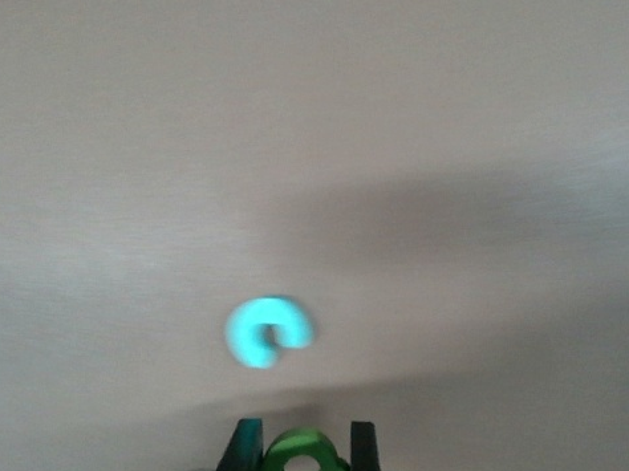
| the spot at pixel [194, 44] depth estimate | 18.2 cm |
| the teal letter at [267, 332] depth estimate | 17.8 cm |
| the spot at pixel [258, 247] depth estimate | 17.9 cm |
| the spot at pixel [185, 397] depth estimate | 17.9 cm |
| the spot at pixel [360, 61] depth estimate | 17.8 cm |
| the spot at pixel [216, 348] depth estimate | 17.9 cm |
